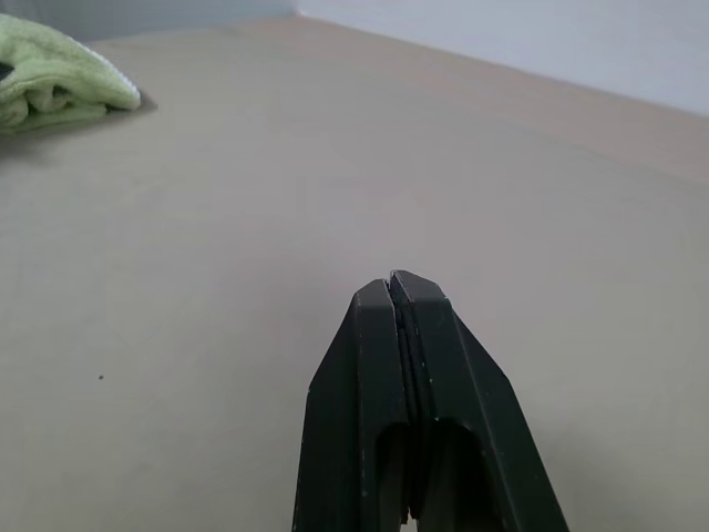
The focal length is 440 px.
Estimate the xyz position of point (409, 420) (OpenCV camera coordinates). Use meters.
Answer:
(0.008, 0.021, 0.059)

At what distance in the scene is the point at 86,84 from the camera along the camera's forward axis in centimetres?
37.5

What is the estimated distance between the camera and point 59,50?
369mm

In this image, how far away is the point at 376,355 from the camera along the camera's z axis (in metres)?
0.066

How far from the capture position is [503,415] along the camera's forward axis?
0.199 ft

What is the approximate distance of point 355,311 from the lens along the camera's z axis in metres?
0.076

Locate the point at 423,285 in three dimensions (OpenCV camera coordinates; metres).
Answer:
(0.014, 0.004, 0.083)

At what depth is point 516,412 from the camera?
0.062 meters

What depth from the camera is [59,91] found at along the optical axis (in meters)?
0.372

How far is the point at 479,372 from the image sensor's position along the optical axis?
6.5 centimetres

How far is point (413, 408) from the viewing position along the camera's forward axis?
61 mm
